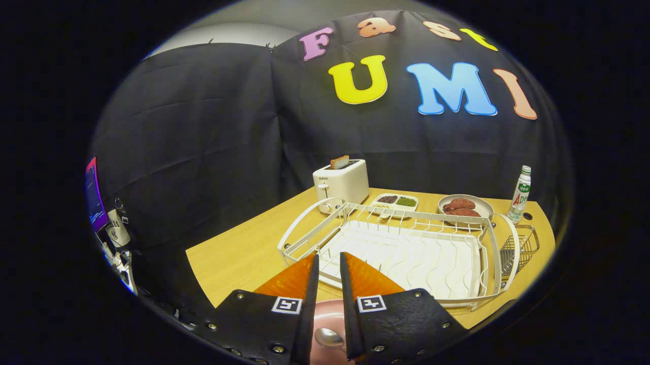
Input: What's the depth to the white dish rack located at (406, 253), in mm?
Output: That's 315 mm.
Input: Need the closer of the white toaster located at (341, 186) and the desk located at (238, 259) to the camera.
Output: The desk is closest.
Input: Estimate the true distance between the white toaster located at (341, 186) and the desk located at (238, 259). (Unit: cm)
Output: That's roughly 38.4 cm.
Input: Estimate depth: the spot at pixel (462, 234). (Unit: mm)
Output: Approximately 327 mm.
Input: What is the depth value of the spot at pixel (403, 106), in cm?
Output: It's about 58.5 cm away.
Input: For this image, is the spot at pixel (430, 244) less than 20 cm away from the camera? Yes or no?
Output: No.
